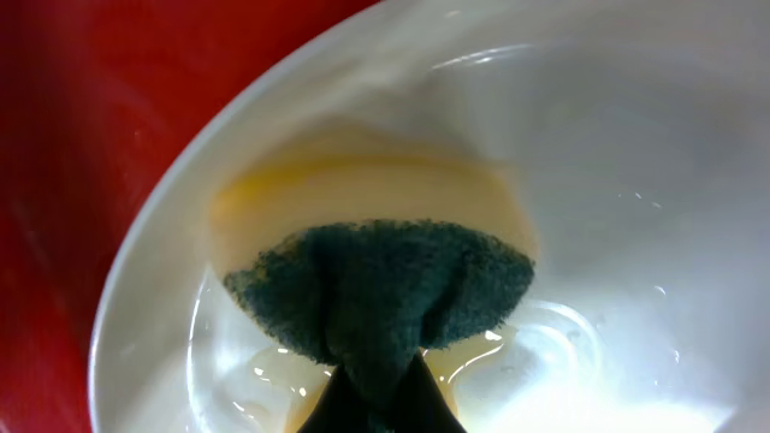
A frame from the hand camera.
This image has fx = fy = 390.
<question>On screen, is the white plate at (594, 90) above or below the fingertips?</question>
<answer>above</answer>
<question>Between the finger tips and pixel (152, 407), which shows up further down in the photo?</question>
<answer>pixel (152, 407)</answer>
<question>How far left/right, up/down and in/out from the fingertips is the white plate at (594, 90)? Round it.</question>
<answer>0.04 m to the right, 0.06 m up and 0.01 m forward</answer>
